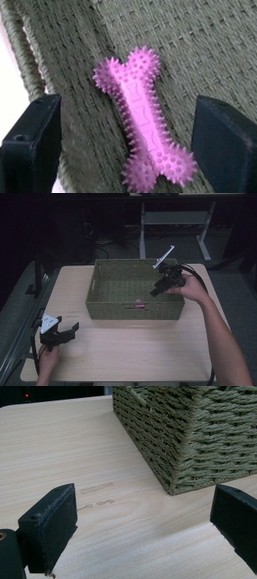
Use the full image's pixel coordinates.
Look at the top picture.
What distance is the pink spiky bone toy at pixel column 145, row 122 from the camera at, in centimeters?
21.5 cm
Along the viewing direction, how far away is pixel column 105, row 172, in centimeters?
23.6 cm
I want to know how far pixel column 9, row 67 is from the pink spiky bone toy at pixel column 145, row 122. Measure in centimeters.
15.5 cm
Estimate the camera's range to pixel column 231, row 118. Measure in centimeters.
8.5 cm
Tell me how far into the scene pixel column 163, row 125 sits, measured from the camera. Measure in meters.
0.219 m
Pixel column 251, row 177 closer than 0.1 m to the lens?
yes
